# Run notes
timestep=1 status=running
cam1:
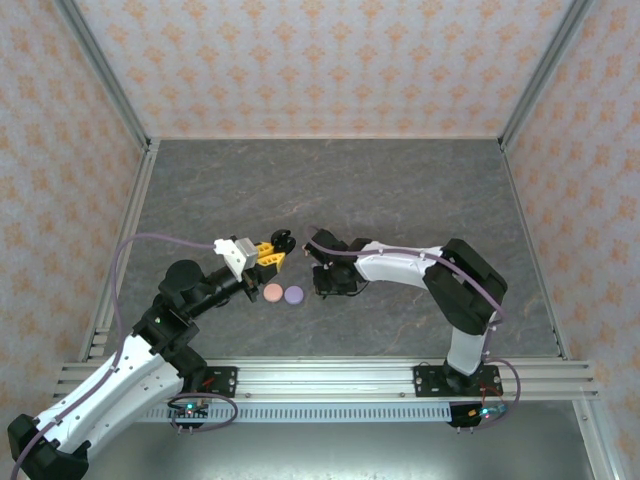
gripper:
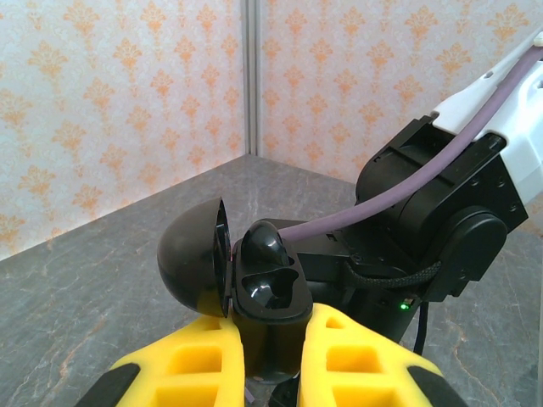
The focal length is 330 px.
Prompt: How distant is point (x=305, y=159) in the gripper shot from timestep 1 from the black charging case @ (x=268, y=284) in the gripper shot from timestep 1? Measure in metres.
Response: around 0.849 meters

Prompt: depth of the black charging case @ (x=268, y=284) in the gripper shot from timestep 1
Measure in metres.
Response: around 0.089 meters

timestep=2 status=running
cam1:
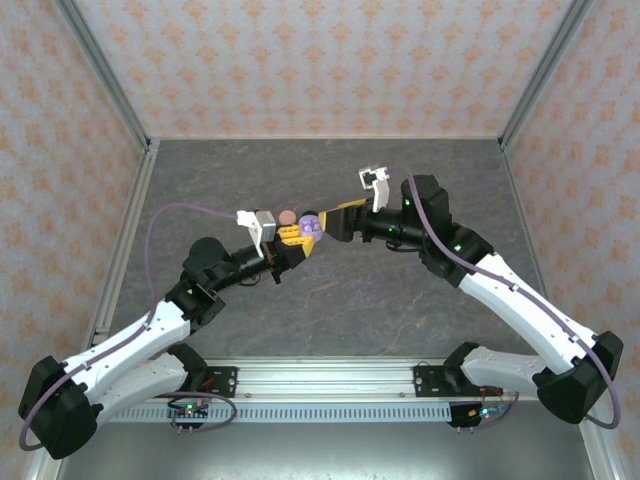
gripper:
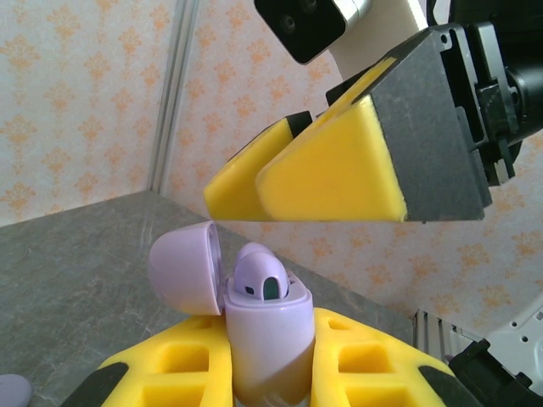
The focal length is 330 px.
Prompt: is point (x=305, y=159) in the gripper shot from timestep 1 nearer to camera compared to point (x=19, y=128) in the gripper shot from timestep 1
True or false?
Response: false

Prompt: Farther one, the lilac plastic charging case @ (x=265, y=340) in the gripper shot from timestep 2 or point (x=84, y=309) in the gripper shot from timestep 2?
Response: point (x=84, y=309) in the gripper shot from timestep 2

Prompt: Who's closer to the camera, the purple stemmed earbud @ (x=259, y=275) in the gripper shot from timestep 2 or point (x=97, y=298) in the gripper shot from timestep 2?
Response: the purple stemmed earbud @ (x=259, y=275) in the gripper shot from timestep 2

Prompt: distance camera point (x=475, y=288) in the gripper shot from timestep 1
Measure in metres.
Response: around 0.484 meters

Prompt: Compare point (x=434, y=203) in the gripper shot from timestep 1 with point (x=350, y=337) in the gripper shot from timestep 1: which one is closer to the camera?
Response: point (x=350, y=337) in the gripper shot from timestep 1

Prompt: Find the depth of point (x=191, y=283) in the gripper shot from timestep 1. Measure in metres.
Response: around 0.072 meters

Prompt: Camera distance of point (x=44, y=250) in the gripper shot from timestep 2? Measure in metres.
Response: around 0.546 meters

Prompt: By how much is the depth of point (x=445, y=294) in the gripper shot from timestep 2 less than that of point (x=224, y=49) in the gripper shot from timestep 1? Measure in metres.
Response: 0.136 meters

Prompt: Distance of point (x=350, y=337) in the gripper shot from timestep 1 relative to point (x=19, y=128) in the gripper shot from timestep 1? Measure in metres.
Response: around 0.637 meters

